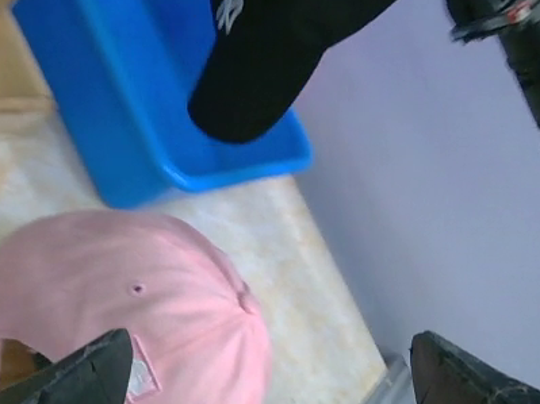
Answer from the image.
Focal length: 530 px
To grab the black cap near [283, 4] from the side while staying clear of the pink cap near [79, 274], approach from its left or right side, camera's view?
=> Right.
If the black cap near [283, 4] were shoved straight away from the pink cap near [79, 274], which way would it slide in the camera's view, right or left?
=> Right.
